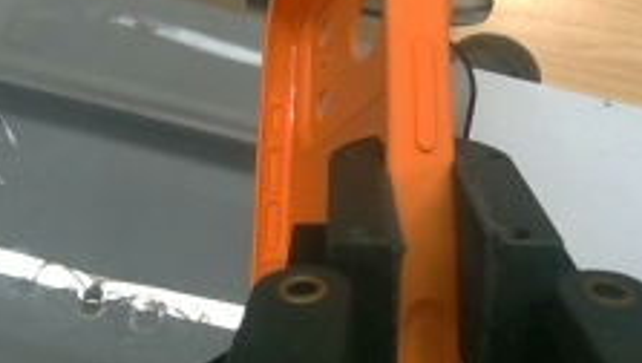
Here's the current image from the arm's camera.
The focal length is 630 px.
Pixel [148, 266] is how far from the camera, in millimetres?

Close to 252 mm.

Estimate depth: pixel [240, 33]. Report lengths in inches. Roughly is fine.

I'd estimate 12 in.

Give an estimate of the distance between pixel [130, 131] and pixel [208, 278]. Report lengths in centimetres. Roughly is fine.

My estimate is 8 cm.

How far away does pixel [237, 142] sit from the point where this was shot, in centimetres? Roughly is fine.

Looks like 27 cm.

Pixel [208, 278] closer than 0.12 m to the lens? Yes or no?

no

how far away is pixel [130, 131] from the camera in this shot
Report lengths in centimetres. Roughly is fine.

28 cm from the camera.

